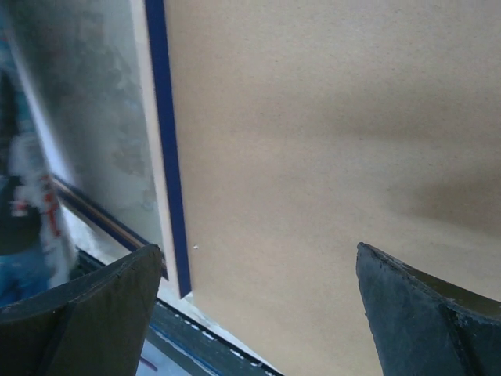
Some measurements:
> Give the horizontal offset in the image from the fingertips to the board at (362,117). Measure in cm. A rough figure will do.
right 5 cm
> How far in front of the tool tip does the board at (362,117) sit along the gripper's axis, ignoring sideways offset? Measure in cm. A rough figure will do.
5 cm
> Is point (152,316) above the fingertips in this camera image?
no
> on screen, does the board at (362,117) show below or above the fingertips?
above
